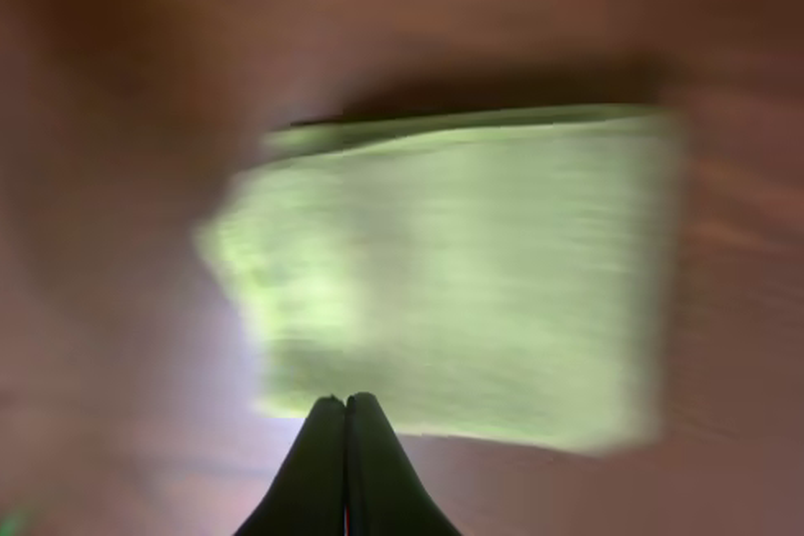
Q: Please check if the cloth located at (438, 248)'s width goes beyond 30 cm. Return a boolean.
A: false
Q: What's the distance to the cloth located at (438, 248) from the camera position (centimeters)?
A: 22.8
